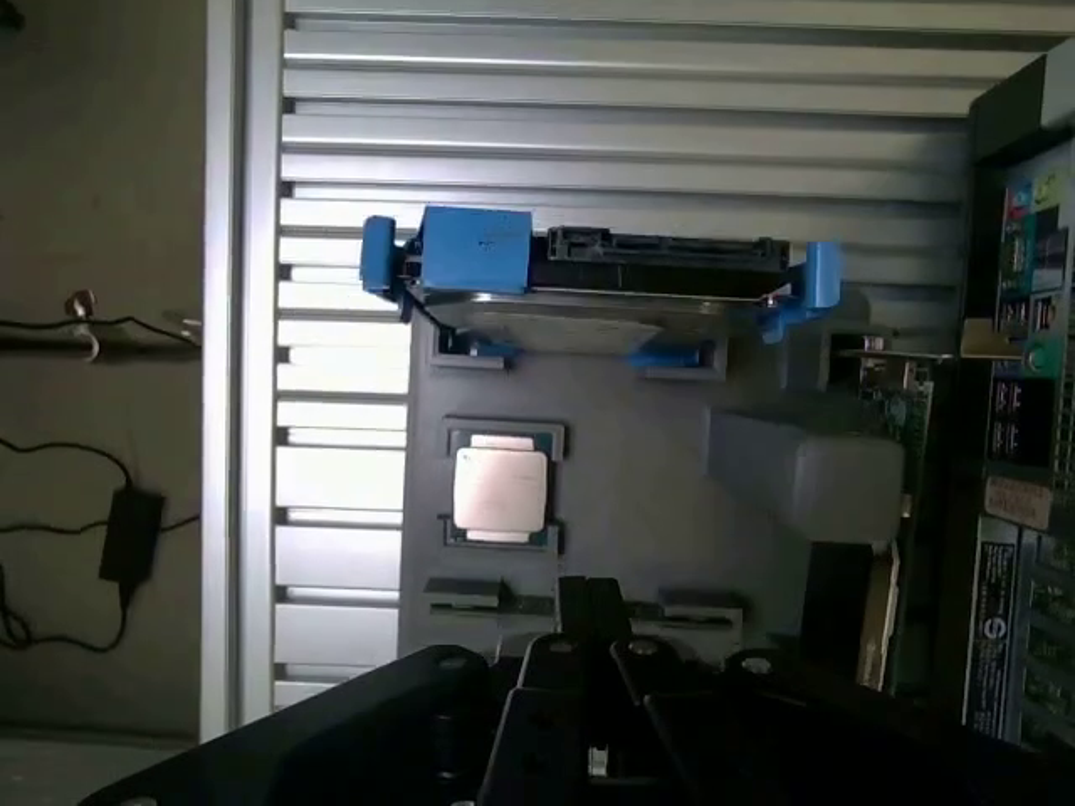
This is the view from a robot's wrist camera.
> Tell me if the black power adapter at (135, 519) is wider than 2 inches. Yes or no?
Yes
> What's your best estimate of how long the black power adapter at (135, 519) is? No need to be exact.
8 inches
